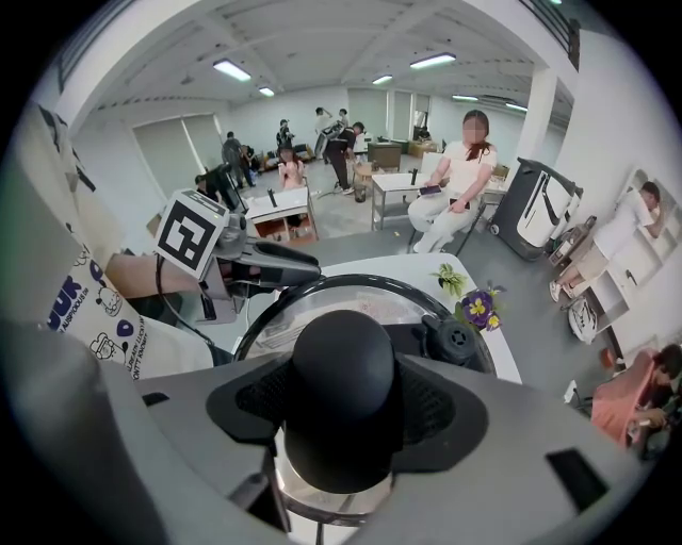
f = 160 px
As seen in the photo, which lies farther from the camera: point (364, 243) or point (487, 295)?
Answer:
Point (364, 243)
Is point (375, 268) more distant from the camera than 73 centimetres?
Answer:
No
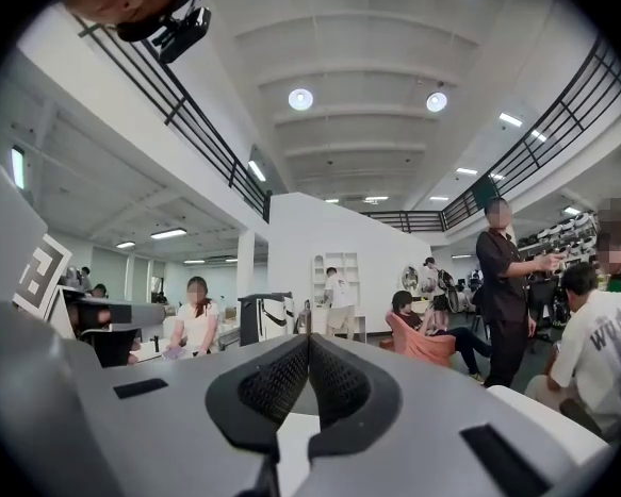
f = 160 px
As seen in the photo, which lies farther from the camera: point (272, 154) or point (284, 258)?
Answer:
Point (272, 154)
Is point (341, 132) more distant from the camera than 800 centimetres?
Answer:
No
